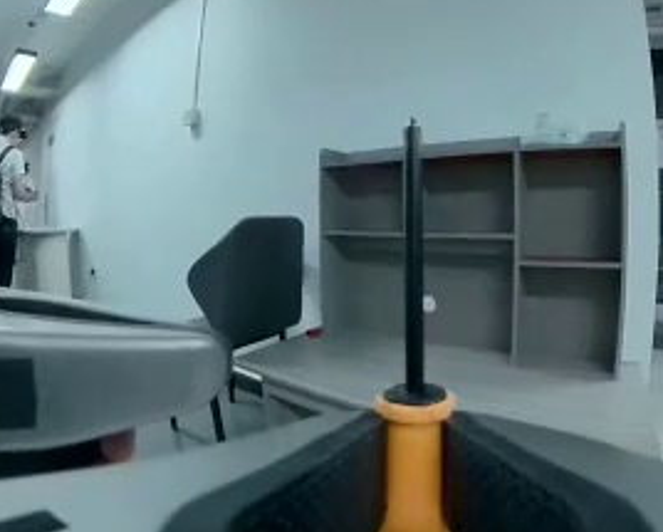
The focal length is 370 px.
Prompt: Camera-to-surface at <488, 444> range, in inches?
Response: 3.3 inches

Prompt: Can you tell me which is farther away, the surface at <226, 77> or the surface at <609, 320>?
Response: the surface at <226, 77>

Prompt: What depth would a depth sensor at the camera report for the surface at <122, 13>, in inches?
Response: 104.3 inches

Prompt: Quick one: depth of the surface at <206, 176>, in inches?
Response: 73.2 inches

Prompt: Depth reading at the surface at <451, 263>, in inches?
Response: 42.3 inches

